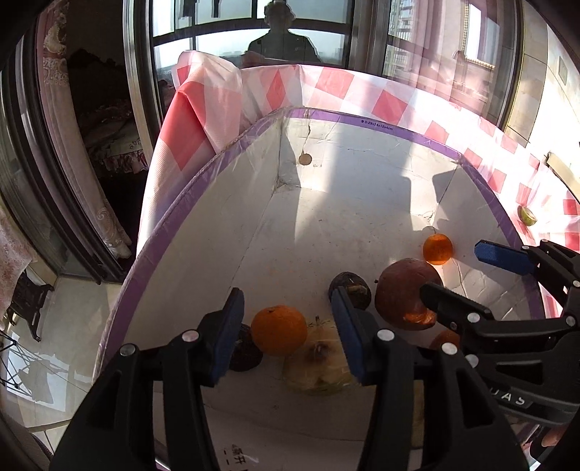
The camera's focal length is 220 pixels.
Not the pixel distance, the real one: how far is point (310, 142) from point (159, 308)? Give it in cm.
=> Roughly 25.2cm.
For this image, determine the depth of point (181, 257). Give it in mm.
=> Maybe 130mm.
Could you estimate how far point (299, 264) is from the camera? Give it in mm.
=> 236mm, roughly.
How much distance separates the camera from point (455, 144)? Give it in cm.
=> 33.8cm or so.
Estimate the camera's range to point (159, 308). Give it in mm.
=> It's about 109mm away.
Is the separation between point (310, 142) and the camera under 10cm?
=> Nope
